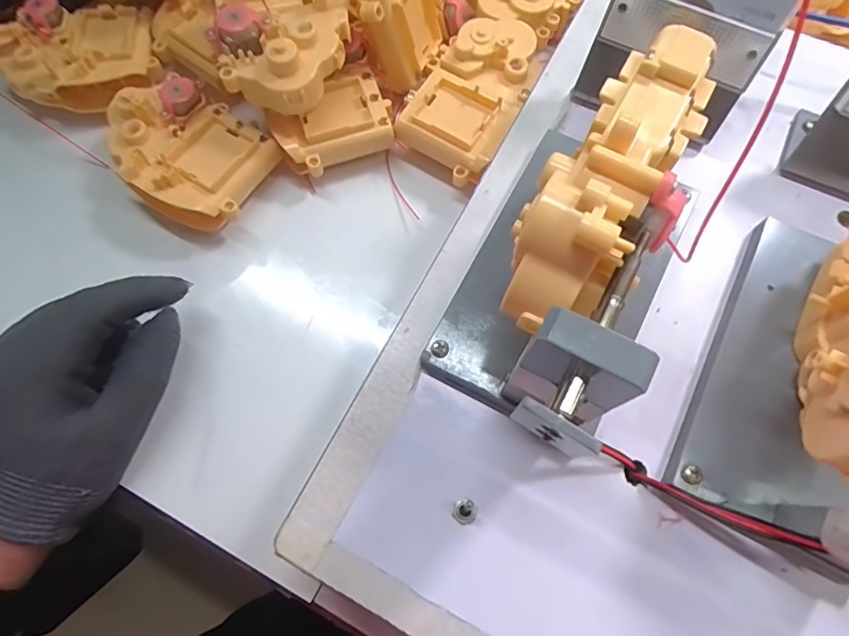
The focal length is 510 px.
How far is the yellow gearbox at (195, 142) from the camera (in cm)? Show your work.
Opposite edges: (111, 99), (247, 199)
Real size: about 9.8 cm
Size in the image = sqrt((247 - 111)^2 + (199 - 99)^2) = 169 px
Distance = focal length * real size / size in the image = 510 * 9.8 / 169 = 29.6 cm
